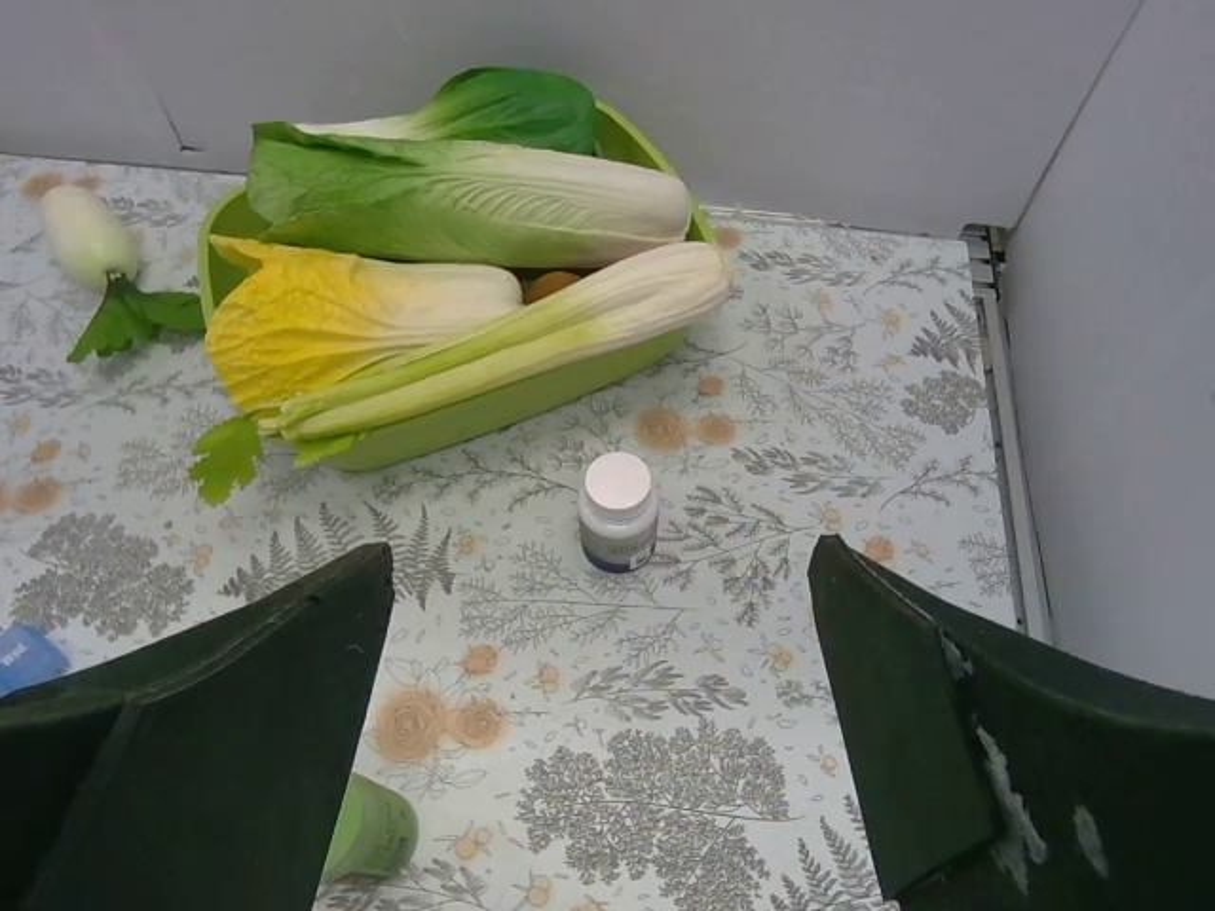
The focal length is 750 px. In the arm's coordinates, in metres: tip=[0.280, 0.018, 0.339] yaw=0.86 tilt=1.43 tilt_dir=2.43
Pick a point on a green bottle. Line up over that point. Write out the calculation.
Green bottle: at (371, 826)
Where the gripper would land: (616, 800)
Gap right in the image ≈ -0.111 m
Gap up in the image ≈ -0.023 m
Image right, in the arm's axes = (cos(yaw), sin(yaw)) = (cos(0.86), sin(0.86)) = (0.652, 0.758)
Image up, in the arm's axes = (-sin(yaw), cos(yaw)) = (-0.758, 0.652)
Move = gap right × image right + gap up × image up = -0.111 × (0.652, 0.758) + (-0.023) × (-0.758, 0.652) = (-0.055, -0.099) m
New position = tip + move = (0.280, 0.018) + (-0.055, -0.099) = (0.225, -0.081) m
Distance to move = √((-0.055)² + (-0.099)²) = 0.113 m
Lined up before moving (within 0.02 m)? 0.113 ≥ 0.02, so no
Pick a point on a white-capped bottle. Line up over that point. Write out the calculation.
White-capped bottle: at (619, 513)
Where the gripper would land: (616, 800)
Gap right in the image ≈ 0.003 m
Gap up in the image ≈ 0.142 m
Image right, in the arm's axes = (cos(yaw), sin(yaw)) = (cos(0.86), sin(0.86)) = (0.652, 0.758)
Image up, in the arm's axes = (-sin(yaw), cos(yaw)) = (-0.758, 0.652)
Move = gap right × image right + gap up × image up = 0.003 × (0.652, 0.758) + 0.142 × (-0.758, 0.652) = (-0.106, 0.095) m
New position = tip + move = (0.280, 0.018) + (-0.106, 0.095) = (0.174, 0.113) m
Distance to move = √((-0.106)² + 0.095²) = 0.142 m
Lined up before moving (within 0.02 m)? 0.142 ≥ 0.02, so no
